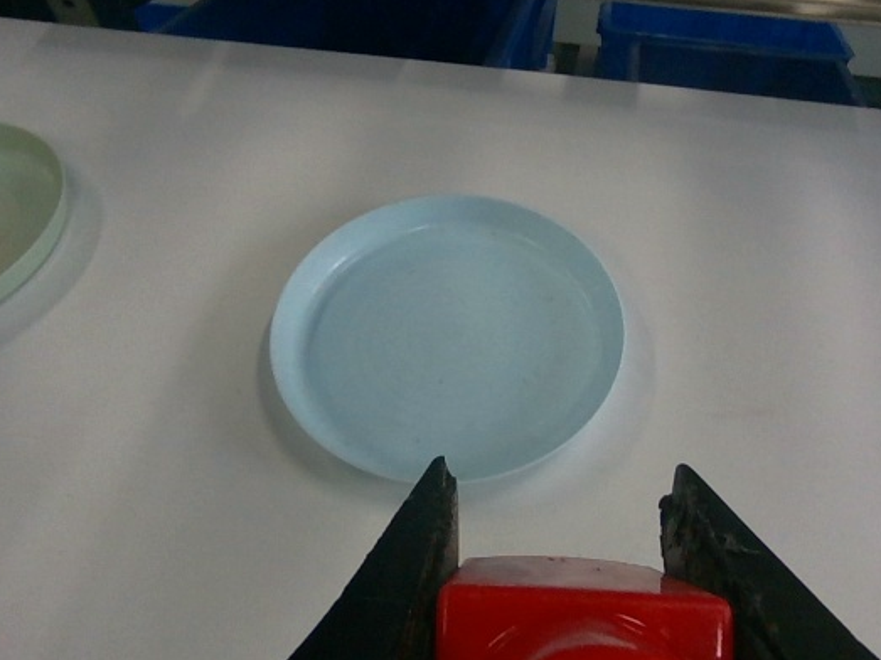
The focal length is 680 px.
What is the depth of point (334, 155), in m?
0.46
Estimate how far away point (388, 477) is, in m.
0.31
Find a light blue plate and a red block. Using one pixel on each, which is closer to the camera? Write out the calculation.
Light blue plate: at (448, 325), depth ~ 37.1 cm
Red block: at (543, 637), depth ~ 7.3 cm
Compare the depths: 7.3 < 37.1
Answer: red block
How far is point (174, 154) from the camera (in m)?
0.46
